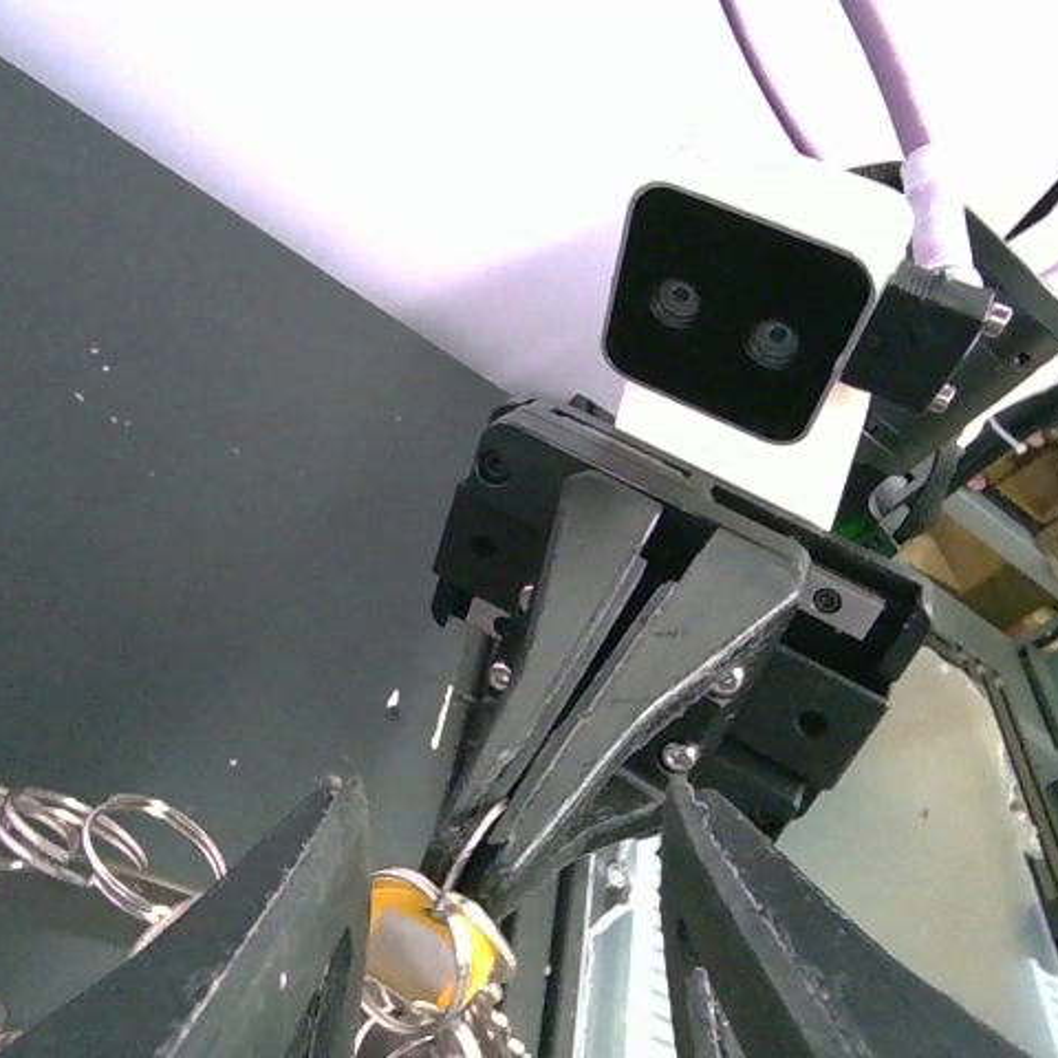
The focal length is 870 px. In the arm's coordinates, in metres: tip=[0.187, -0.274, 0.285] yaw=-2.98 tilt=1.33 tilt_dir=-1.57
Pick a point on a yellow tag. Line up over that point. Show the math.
Yellow tag: pixel (411, 959)
Where the gripper would land: (365, 951)
Offset right in the picture: about 0.006 m
Offset up in the picture: about 0.000 m
Picture right, in the arm's axes = (cos(yaw), sin(yaw)) = (cos(-2.98), sin(-2.98)) = (-0.987, -0.161)
Picture up, in the arm's axes = (-sin(yaw), cos(yaw)) = (0.161, -0.987)
Move = offset right * picture right + offset up * picture up = 0.006 * (-0.987, -0.161) + 0.000 * (0.161, -0.987) = (-0.006, -0.001) m
Goal = tip + move = (0.187, -0.274) + (-0.006, -0.001) = (0.181, -0.275) m
Length of the move = sqrt((-0.006)^2 + (-0.001)^2) = 0.006 m
Lined up before moving (within 0.02 m)? 0.006 < 0.02, so yes
